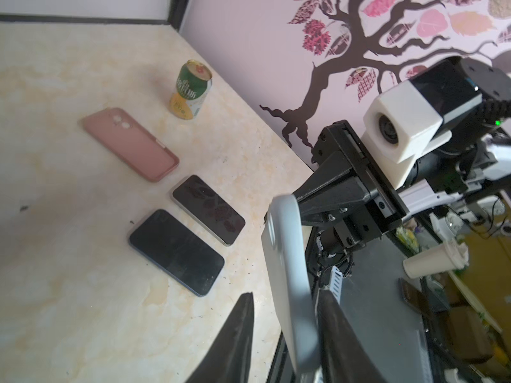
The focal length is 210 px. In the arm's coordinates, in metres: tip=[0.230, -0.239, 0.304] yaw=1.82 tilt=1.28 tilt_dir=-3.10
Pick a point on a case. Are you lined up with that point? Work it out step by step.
Case: pixel (286, 265)
Going straight down, the gripper lands at: (283, 304)
Offset right in the picture ≈ -0.006 m
Offset up in the picture ≈ 0.012 m
Picture right, in the arm's axes = (cos(yaw), sin(yaw)) = (cos(1.82), sin(1.82)) = (-0.247, 0.969)
Picture up, in the arm's axes = (-sin(yaw), cos(yaw)) = (-0.969, -0.247)
Move = offset right · picture right + offset up · picture up = -0.006 · (-0.247, 0.969) + 0.012 · (-0.969, -0.247) = (-0.010, -0.009) m
New position = tip + move = (0.230, -0.239) + (-0.010, -0.009) = (0.220, -0.248) m
Length of the move = √((-0.010)² + (-0.009)²) = 0.013 m
Lined up (within 0.02 m)? 0.013 < 0.02, so yes
